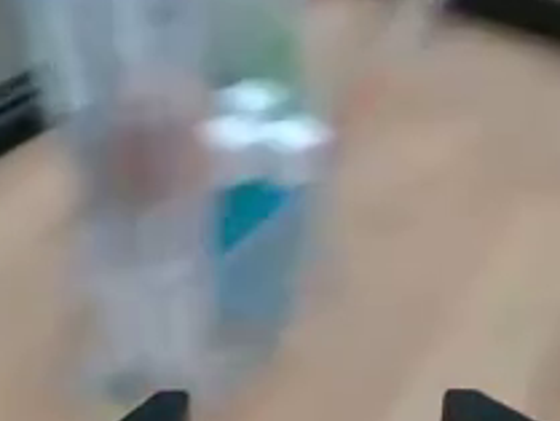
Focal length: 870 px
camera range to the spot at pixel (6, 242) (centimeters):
42
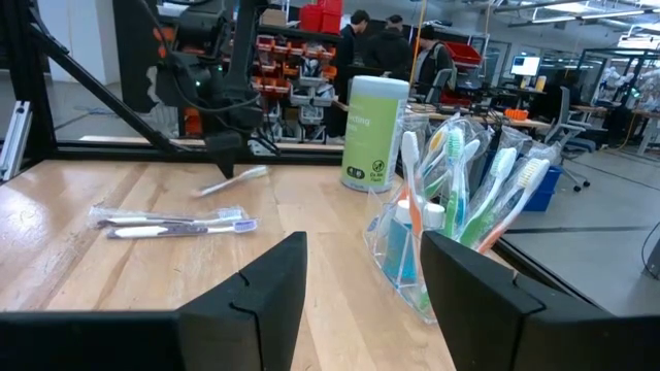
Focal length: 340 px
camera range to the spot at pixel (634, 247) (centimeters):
248
